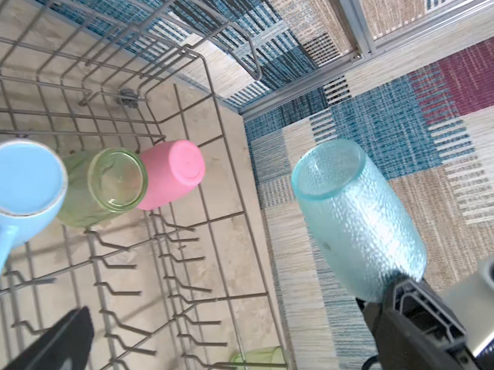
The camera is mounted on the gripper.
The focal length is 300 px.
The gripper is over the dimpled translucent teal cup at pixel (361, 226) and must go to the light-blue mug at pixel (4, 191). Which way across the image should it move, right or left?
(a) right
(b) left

(b) left

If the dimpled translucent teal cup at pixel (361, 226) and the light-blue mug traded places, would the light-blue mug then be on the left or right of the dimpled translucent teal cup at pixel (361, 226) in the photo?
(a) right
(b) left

(a) right

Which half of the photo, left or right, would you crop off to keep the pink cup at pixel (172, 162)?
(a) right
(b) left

(a) right

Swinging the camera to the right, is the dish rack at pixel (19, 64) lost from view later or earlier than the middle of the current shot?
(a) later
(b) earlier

(b) earlier

